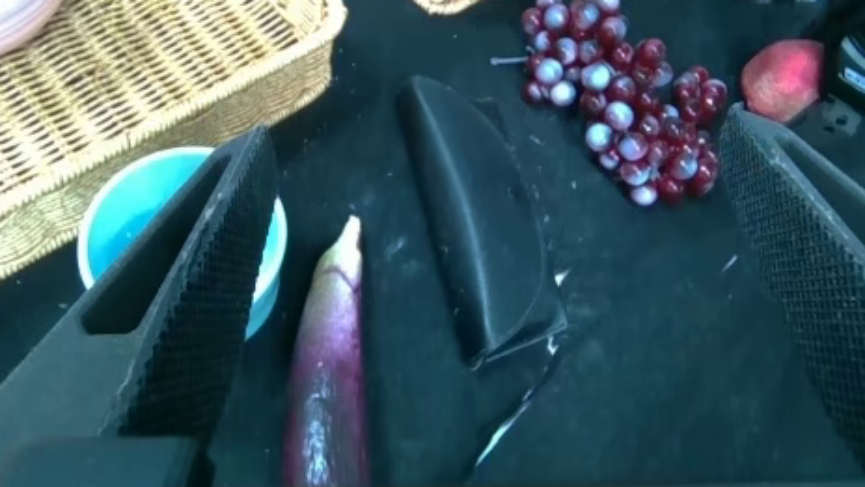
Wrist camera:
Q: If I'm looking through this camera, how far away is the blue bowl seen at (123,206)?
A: 10.0 in.
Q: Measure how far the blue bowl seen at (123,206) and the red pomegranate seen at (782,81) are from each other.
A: 17.6 in.
